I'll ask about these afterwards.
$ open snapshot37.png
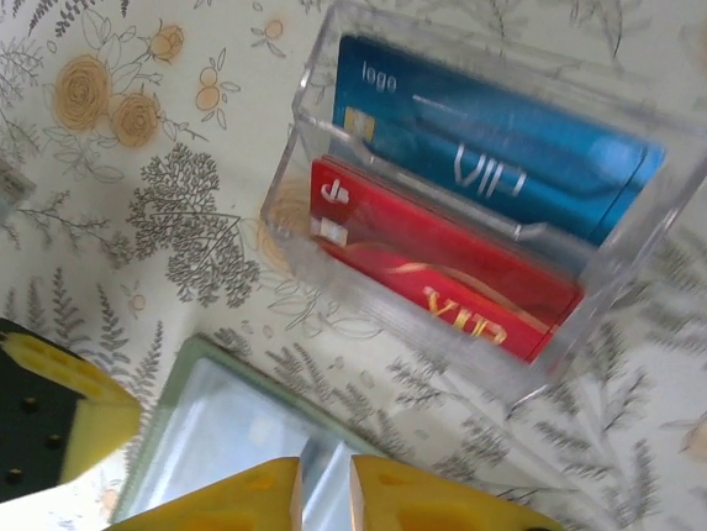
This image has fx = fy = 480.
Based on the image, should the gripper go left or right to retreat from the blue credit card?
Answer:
left
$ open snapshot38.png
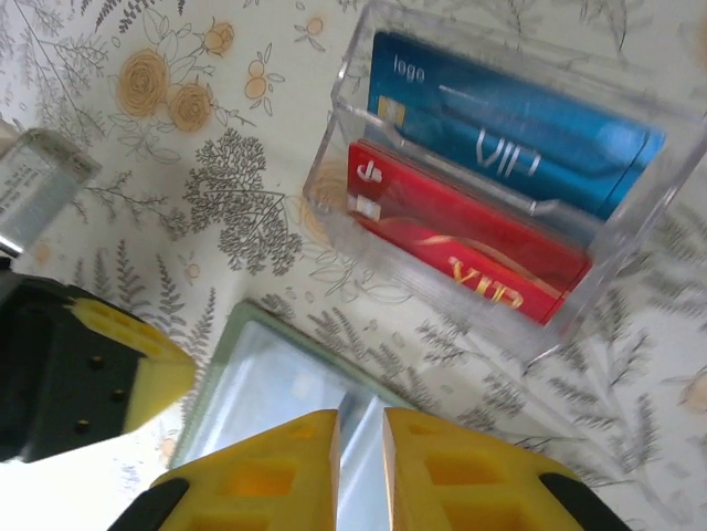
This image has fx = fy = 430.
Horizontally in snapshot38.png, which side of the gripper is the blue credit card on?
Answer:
right
